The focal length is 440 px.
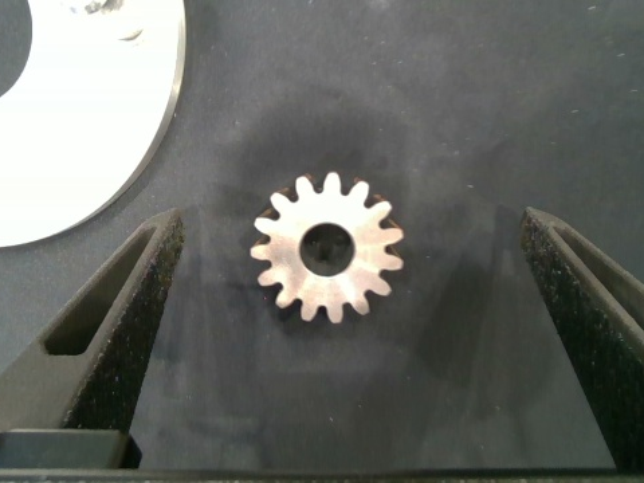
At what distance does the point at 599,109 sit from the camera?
137 mm

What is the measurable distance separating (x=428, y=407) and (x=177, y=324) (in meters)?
0.093

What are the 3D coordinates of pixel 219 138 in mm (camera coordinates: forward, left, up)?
(141, 33, 33)

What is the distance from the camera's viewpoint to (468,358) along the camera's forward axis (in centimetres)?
15.2

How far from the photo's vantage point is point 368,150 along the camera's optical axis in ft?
0.462

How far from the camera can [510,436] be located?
156 mm

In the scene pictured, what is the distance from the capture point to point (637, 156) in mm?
140

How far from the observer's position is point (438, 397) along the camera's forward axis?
0.154 m

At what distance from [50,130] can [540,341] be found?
0.176 meters

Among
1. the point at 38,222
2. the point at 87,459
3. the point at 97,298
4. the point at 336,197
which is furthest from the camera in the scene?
the point at 38,222

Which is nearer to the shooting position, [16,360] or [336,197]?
[16,360]

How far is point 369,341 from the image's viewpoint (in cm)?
15.1

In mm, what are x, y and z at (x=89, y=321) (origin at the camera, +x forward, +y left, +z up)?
(86, 47, -16)

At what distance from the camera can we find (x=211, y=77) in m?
0.138

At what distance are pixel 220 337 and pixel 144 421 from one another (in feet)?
0.146

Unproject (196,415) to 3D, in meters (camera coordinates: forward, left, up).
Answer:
(0.157, 0.046, -0.063)

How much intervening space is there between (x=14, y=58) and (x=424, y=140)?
13.5 centimetres

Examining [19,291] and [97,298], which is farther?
[19,291]

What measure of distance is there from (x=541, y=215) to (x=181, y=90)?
11.4 cm

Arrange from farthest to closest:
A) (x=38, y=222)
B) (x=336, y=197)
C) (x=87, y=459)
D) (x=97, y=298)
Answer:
(x=38, y=222) > (x=336, y=197) > (x=97, y=298) > (x=87, y=459)

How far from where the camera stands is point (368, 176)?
14.2 cm

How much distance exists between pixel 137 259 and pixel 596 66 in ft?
0.474

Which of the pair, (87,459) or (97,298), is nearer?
(87,459)
